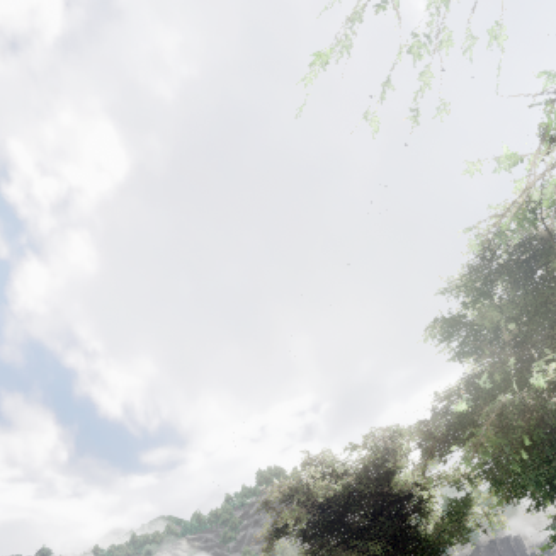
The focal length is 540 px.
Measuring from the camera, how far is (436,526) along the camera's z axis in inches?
736

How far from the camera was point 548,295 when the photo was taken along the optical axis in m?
13.1

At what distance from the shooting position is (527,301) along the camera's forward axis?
12756 mm

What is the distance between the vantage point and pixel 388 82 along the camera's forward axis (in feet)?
6.26

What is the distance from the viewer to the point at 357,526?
20242 millimetres

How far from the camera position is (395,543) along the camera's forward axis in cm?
1982

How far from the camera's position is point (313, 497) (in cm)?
1983

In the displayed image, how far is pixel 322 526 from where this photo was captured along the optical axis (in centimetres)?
1934
